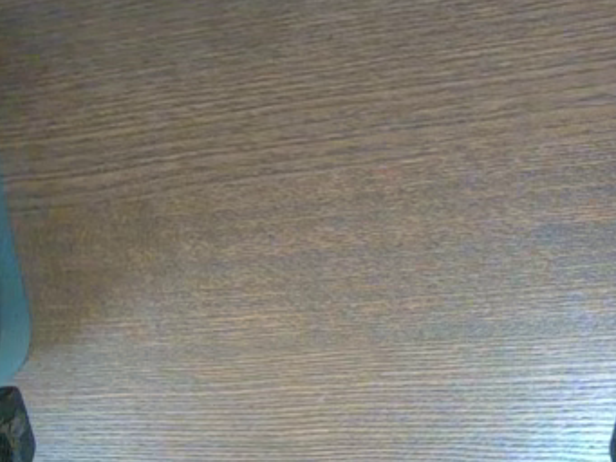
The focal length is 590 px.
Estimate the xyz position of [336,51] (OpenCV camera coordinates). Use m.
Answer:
(0.014, -0.084, 0.271)

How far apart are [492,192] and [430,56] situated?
67 millimetres

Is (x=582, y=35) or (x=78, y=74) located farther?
(x=78, y=74)

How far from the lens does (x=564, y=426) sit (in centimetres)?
26.2

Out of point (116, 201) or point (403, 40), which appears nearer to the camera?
point (403, 40)

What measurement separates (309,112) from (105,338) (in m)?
0.157

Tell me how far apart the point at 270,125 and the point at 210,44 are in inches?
1.98

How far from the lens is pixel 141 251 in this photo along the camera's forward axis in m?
0.300

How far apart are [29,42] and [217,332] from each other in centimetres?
18.1

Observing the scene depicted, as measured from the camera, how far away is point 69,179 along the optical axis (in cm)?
30.6

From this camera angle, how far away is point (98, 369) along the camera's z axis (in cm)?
31.0

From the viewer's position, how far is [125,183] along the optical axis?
0.299 m

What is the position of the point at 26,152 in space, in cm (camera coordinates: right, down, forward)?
(-14.8, -4.2, 31.0)

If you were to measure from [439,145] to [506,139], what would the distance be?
0.029m

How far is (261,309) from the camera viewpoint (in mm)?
288

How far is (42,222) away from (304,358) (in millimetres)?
155

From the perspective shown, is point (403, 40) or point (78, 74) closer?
point (403, 40)

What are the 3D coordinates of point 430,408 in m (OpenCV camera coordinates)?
(0.057, 0.082, 0.274)

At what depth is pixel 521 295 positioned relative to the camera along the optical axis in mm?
262

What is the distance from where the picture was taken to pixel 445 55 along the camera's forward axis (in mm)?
261

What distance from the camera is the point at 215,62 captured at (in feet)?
0.932
